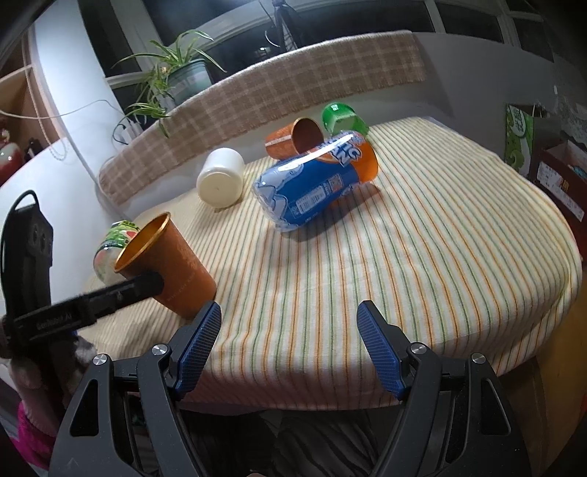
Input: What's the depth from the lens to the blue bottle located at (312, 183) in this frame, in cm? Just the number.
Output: 19.9
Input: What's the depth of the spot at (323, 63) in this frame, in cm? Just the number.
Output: 33.9
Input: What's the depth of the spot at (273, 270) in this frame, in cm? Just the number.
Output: 20.4
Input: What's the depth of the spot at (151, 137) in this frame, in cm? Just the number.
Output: 43.8
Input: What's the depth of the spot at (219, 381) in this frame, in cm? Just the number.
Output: 15.1
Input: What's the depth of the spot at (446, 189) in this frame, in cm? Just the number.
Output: 18.9
